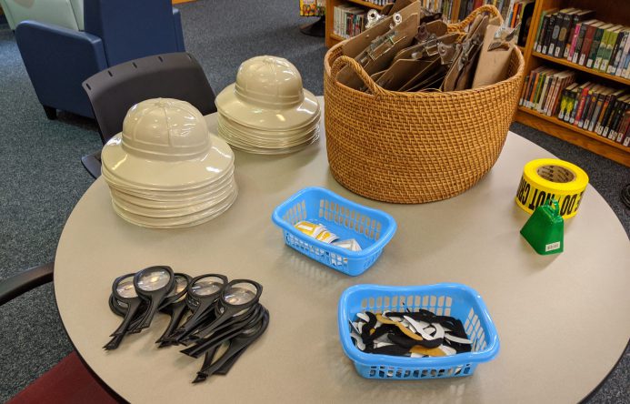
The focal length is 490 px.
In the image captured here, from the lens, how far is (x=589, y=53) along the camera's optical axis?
2.67 meters

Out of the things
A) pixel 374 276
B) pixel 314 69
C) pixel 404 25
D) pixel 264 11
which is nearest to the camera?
pixel 374 276

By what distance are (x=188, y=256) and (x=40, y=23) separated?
96.0 inches

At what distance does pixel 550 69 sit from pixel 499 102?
89.8 inches

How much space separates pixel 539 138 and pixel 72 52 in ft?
9.01

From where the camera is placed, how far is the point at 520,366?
805mm

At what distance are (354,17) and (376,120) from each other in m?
3.29

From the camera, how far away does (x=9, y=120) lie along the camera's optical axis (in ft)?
10.3

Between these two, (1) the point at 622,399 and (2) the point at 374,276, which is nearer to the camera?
(2) the point at 374,276

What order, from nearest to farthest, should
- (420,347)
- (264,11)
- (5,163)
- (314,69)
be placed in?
1. (420,347)
2. (5,163)
3. (314,69)
4. (264,11)

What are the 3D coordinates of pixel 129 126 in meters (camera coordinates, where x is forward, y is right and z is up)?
(1.06, -0.40, 0.16)

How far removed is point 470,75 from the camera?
1.11m

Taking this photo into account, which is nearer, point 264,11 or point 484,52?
point 484,52

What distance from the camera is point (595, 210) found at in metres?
1.15

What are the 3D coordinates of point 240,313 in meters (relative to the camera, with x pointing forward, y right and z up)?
(0.85, -0.13, -0.19)

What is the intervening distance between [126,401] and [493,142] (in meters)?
0.90

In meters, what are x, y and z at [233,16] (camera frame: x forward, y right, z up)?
(4.96, -0.83, 1.87)

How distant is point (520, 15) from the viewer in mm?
2879

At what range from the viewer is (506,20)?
9.68 ft

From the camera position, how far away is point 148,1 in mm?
2754

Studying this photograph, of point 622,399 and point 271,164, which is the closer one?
point 271,164

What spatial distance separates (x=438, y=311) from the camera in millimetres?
905

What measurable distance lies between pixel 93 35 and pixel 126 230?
197 cm
